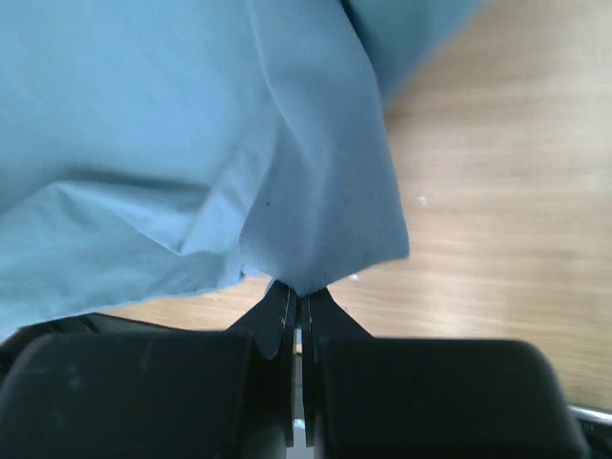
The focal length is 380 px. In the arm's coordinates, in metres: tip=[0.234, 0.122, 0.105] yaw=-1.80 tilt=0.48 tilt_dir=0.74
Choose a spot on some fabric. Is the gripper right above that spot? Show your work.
Fabric: pixel (192, 143)
Spot straight below the gripper: (366, 176)
Offset right in the picture ≈ -0.122 m
Offset up in the picture ≈ 0.001 m
Picture right, in the arm's axes = (cos(yaw), sin(yaw)) = (cos(-1.80), sin(-1.80)) = (-0.227, -0.974)
Picture up, in the arm's axes = (-sin(yaw), cos(yaw)) = (0.974, -0.227)
Move = offset right · picture right + offset up · picture up = -0.122 · (-0.227, -0.974) + 0.001 · (0.974, -0.227) = (0.029, 0.119) m
Goal = tip + move = (0.234, 0.122) + (0.029, 0.119) = (0.263, 0.241) m
Length of the move = √(0.029² + 0.119²) = 0.122 m
Lined up (within 0.02 m)? 0.122 ≥ 0.02, so no
